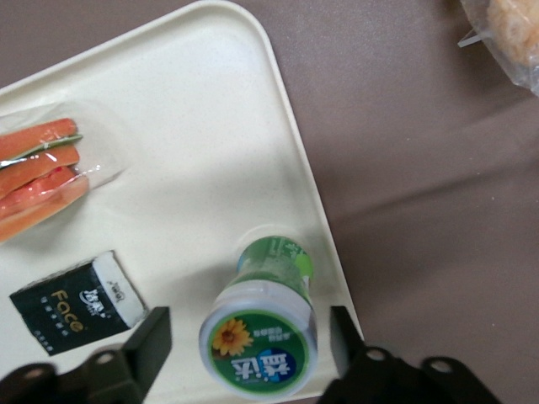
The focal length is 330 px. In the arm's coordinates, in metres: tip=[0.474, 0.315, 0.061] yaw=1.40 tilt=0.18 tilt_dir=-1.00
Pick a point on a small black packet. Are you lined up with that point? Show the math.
Small black packet: pixel (85, 303)
Where the gripper would land: (252, 313)
Offset right in the image ≈ -0.122 m
Offset up in the image ≈ -0.026 m (measured in the arm's xy plane; from this camera angle, the point appears above the landing spot)
Image right, in the arm's axes = (cos(yaw), sin(yaw)) = (cos(1.40), sin(1.40)) = (0.170, 0.985)
Image up, in the arm's axes = (-sin(yaw), cos(yaw)) = (-0.985, 0.170)
Move = offset right * image right + offset up * image up = -0.122 * (0.170, 0.985) + (-0.026) * (-0.985, 0.170) = (0.005, -0.125) m
New position = tip + move = (0.474, 0.315) + (0.005, -0.125) = (0.479, 0.190) m
Distance to move = sqrt(0.005^2 + (-0.125)^2) = 0.125 m
Lined up (within 0.02 m)? 0.125 >= 0.02, so no
